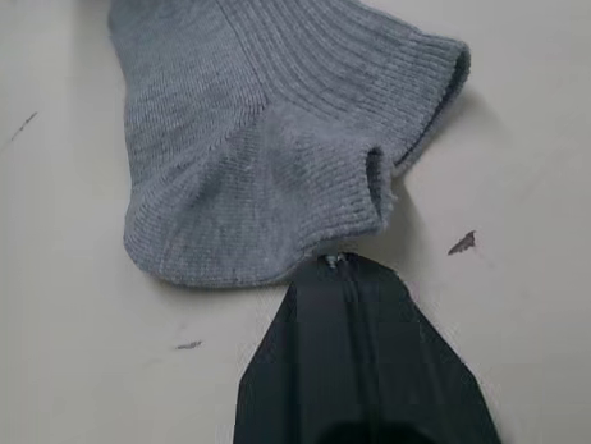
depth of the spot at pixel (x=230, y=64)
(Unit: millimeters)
139 mm.

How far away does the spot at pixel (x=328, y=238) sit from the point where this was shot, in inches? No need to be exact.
4 in.

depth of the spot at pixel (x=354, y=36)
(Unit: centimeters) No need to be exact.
13 cm.

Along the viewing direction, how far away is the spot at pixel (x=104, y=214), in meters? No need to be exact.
0.14 m.

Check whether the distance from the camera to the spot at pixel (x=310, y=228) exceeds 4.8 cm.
Yep.

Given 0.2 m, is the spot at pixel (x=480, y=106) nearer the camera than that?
Yep.

